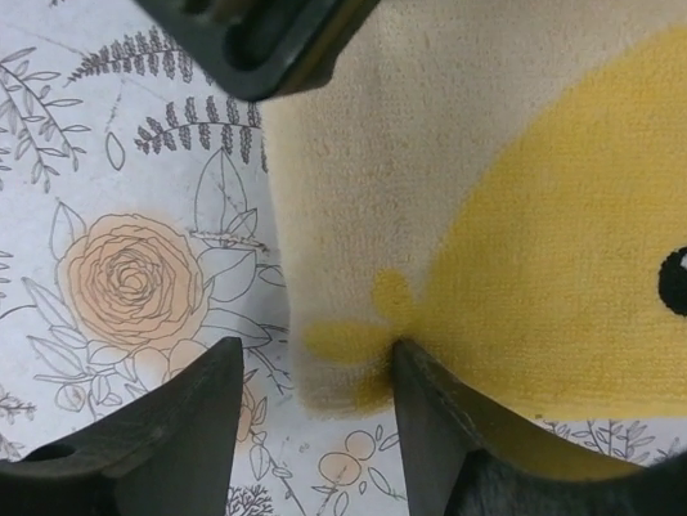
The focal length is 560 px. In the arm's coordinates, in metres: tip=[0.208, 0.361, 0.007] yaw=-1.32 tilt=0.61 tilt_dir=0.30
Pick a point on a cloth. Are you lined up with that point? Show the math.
Cloth: at (565, 161)
Spot straight below the gripper: (315, 348)
Gap right in the image ~ 0.058 m
Gap up in the image ~ 0.049 m
Image right, in the arm's axes = (cos(yaw), sin(yaw)) = (cos(-1.32), sin(-1.32)) = (0.248, -0.969)
Image up, in the arm's axes = (-sin(yaw), cos(yaw)) = (0.969, 0.248)
Move = gap right * image right + gap up * image up = 0.058 * (0.248, -0.969) + 0.049 * (0.969, 0.248) = (0.062, -0.044) m
Goal = tip + move = (0.208, 0.361) + (0.062, -0.044) = (0.270, 0.317) m
Distance to move = sqrt(0.062**2 + (-0.044)**2) = 0.076 m
Lined up (within 0.02 m)? 0.076 >= 0.02, so no
